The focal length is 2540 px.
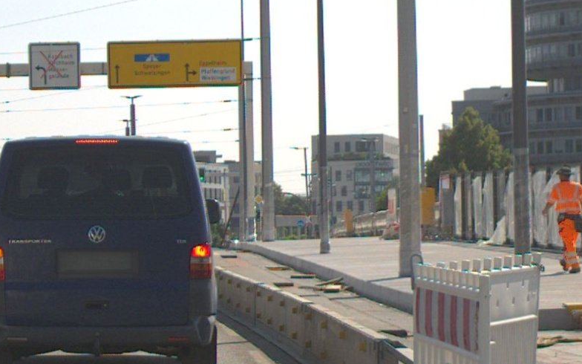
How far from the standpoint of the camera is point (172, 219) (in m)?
19.1

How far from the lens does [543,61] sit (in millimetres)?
31703

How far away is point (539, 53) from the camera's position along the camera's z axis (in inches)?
1244

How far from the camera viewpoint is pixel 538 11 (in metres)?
31.7

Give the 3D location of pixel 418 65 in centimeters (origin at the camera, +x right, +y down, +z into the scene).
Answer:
(211, -192, 4264)

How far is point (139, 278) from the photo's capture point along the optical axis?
1884 centimetres

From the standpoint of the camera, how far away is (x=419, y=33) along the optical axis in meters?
42.8

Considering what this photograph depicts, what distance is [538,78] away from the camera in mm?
31657

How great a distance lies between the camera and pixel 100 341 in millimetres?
18959

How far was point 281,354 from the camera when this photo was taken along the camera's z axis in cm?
2403

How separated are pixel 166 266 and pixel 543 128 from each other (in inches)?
524

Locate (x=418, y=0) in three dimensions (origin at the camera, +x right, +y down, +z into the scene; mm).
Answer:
(2129, -3010, 42779)

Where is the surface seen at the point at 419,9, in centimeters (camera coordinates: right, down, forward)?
(214, -286, 4280)
